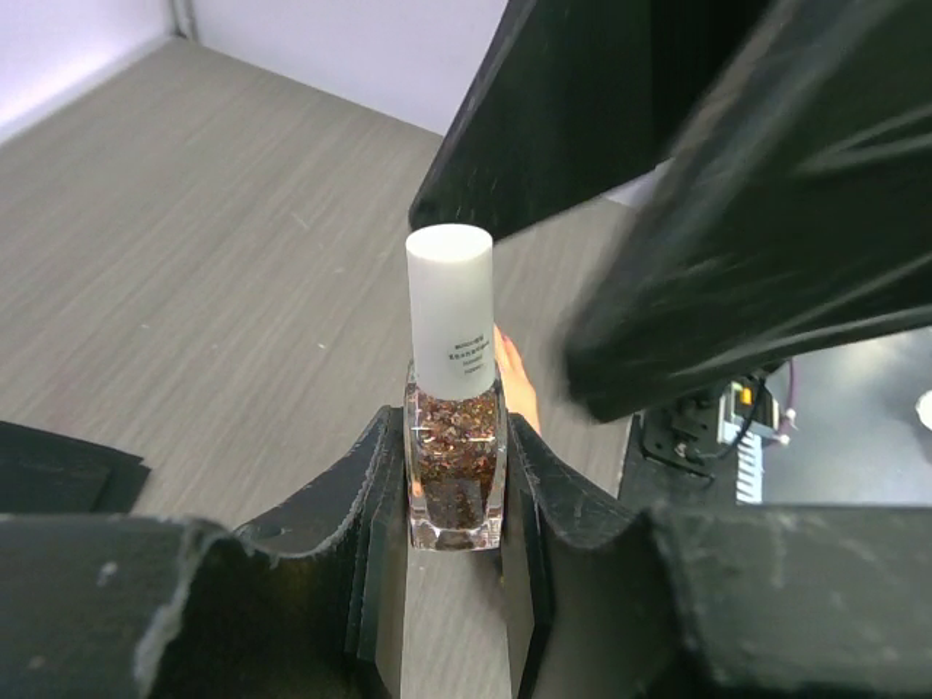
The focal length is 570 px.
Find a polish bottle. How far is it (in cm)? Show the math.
Location: (455, 399)
Edges: (407, 387), (501, 387)
Span in the image = 501 − 407 = 94 px
Real span ≈ 1.9 cm
Distance = focal length × real span ÷ span in the image = 570 × 1.9 ÷ 94 = 11.5 cm
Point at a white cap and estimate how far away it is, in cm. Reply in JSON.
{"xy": [447, 254], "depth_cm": 9.5}
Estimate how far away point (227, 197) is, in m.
0.604
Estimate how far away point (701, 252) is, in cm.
6.2
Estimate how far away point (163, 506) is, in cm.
41.0
